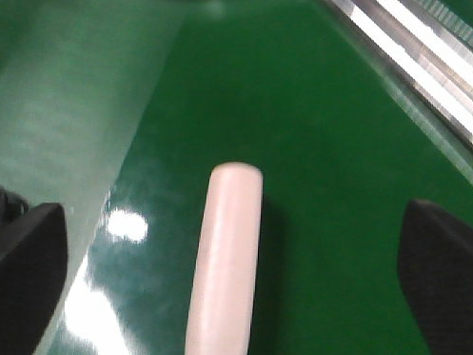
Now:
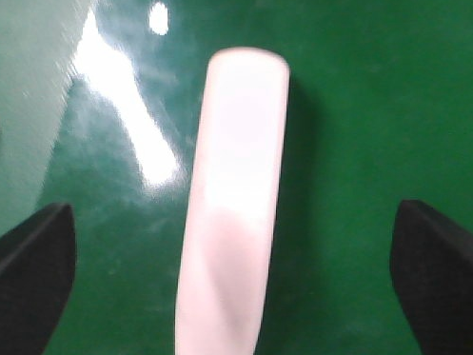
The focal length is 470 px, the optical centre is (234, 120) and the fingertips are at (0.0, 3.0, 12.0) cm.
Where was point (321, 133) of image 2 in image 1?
[286, 235]
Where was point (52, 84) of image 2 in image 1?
[92, 206]
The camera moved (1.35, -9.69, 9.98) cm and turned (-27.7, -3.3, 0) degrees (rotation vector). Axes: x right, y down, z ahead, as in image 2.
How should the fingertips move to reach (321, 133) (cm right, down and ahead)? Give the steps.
Match in image 1: (286, 235)
Lens distortion: small
Corrected for the turn = (286, 235) rotated by (27.7, 3.3, 0) degrees = (314, 3)
Disparity in y = 3 - 133 = -130 px
Pixels from centre = 3 - 120 = -117 px
Depth = (focal length × move down - pixels from centre × move ahead) / disparity = (470 × (-9.69) - (-117) × 9.98) / (-130) = (-4554.3 - (-1167.66)) / (-130) = -3386.64 / (-130) = 26.1 cm
Right of the camera = (x - centre x) × depth / focal length = (321 - 234) × 26.1 / 470 = 4.8 cm
Down from the camera = (y - centre y) × depth / focal length = (133 - 120) × 26.1 / 470 = 0.7 cm
From the fingertips = (right, down, depth) - fingertips = (4.8, 0.7, 26.1) - (0.0, 3.0, 12.0) = (4.8, -2.3, 14.1) cm
Between the fingers? no
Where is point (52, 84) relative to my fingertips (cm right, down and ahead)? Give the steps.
Match in image 1: (92, 206)
Lens distortion: small
Corrected for the turn = (92, 206) rotated by (27.7, 3.3, 0) degrees = (118, -26)
Disparity in y = -26 - 84 = -110 px
Pixels from centre = -26 - 120 = -146 px
Depth = (focal length × move down - pixels from centre × move ahead) / disparity = (470 × (-9.69) - (-146) × 9.98) / (-110) = (-4554.3 - (-1457.08)) / (-110) = -3097.22 / (-110) = 28.2 cm
Right of the camera = (x - centre x) × depth / focal length = (52 - 234) × 28.2 / 470 = -10.9 cm
Down from the camera = (y - centre y) × depth / focal length = (84 - 120) × 28.2 / 470 = -2.2 cm
From the fingertips = (right, down, depth) - fingertips = (-10.9, -2.2, 28.2) - (0.0, 3.0, 12.0) = (-10.9, -5.2, 16.2) cm
Between the fingers? no
